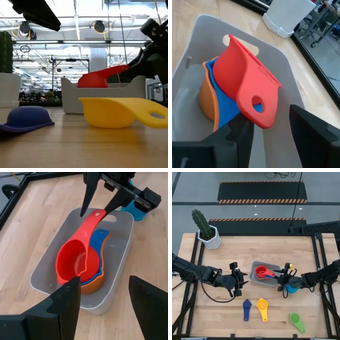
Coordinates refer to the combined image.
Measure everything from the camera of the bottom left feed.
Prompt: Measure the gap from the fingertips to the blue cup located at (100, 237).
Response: 19.9 cm

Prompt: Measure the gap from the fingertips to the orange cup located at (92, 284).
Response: 15.4 cm

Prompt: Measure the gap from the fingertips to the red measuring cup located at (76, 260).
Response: 18.5 cm

